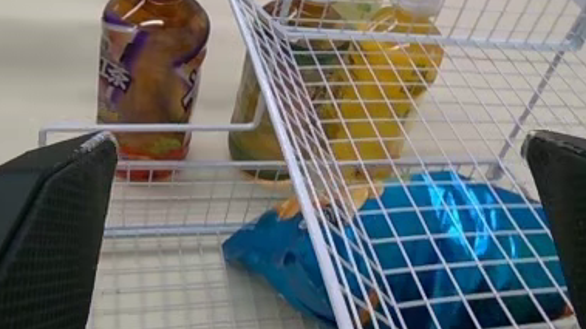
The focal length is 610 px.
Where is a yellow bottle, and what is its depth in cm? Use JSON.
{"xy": [388, 74], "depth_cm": 36.6}
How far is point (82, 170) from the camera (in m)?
0.085
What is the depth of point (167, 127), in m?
0.324
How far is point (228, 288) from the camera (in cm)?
34.0
